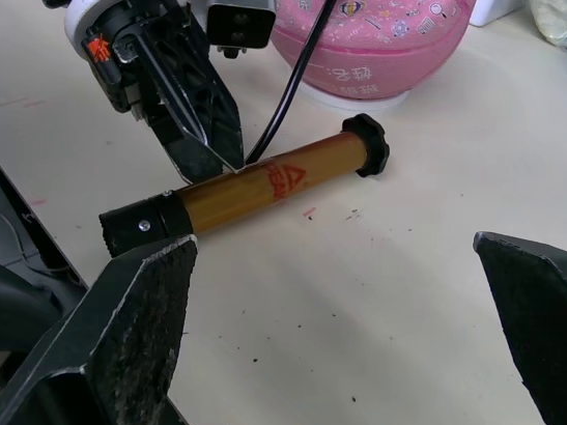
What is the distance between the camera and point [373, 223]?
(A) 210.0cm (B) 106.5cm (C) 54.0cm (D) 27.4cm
D
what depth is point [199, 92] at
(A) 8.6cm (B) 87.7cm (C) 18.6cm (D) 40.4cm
C
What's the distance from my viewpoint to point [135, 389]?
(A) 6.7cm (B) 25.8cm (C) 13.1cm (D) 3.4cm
A
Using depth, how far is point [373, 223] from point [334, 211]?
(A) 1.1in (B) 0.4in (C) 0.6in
A
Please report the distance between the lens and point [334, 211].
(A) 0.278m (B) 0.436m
A
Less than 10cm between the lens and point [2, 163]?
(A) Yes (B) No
B
